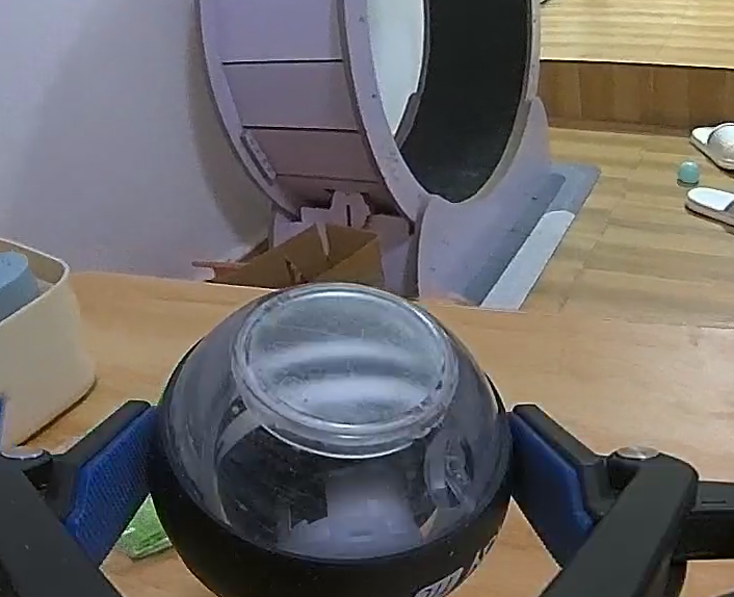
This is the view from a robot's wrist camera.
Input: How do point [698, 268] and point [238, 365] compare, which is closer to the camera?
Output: point [238, 365]
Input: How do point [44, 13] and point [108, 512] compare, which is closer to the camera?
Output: point [108, 512]
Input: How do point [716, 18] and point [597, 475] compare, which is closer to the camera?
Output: point [597, 475]
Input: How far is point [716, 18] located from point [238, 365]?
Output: 252.2 cm
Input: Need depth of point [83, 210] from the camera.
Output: 114.0 cm
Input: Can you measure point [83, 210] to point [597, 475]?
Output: 115.1 cm
